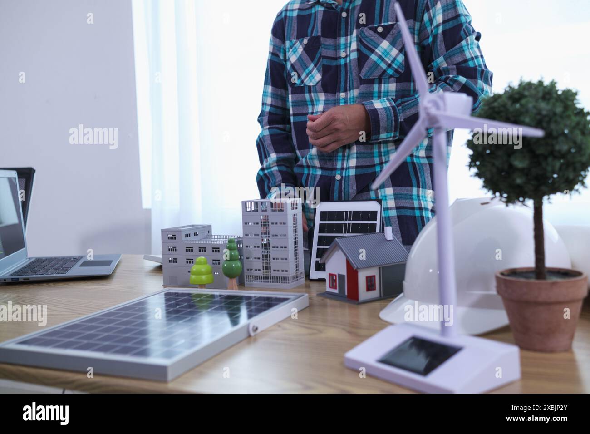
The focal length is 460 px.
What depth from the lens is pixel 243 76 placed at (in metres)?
2.56

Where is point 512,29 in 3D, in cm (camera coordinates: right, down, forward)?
(92, -79, 196)

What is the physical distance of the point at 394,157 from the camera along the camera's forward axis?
65 cm

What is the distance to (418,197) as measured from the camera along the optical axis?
140cm

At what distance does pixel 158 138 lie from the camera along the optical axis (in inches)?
110

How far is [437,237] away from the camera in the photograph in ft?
1.99

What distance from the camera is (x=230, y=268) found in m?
1.03

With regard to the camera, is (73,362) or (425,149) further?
(425,149)

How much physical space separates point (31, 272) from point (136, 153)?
68.8 inches

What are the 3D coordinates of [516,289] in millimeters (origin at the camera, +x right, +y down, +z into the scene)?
(296, 97, 619)

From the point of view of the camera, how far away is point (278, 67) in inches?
61.4

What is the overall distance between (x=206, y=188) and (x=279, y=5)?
42.4 inches

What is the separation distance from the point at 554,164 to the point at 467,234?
0.67 ft

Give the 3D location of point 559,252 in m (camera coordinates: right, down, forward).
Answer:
(0.44, 0.06, 0.77)

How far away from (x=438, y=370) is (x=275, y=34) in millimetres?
1303

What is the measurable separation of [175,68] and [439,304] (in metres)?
2.48

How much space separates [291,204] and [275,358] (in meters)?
0.47

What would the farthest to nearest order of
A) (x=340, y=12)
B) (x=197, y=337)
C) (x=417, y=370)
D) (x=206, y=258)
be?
(x=340, y=12) → (x=206, y=258) → (x=197, y=337) → (x=417, y=370)

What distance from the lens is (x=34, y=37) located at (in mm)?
3199

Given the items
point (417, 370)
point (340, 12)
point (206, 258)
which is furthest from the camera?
point (340, 12)

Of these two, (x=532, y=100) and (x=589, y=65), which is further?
(x=589, y=65)

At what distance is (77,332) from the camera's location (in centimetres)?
75
